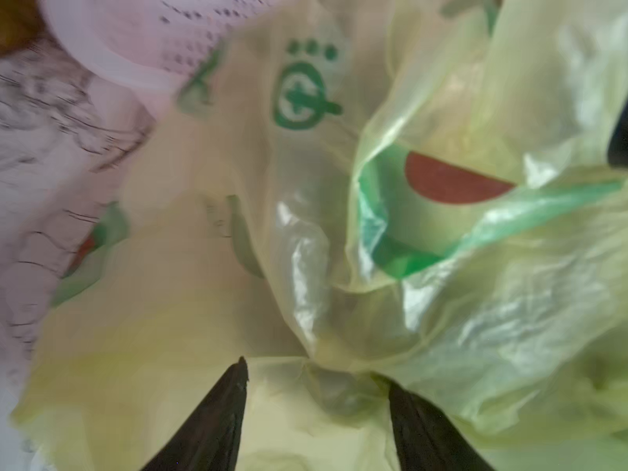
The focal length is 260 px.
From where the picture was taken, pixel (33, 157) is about 19.1 centimetres away.
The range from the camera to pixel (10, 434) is 16.5 centimetres.
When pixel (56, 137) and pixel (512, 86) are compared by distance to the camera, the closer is pixel (512, 86).
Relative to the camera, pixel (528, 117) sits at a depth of 5.9 centimetres.
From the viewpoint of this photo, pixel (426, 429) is 6.6 centimetres away.
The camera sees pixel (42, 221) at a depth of 18.7 centimetres.
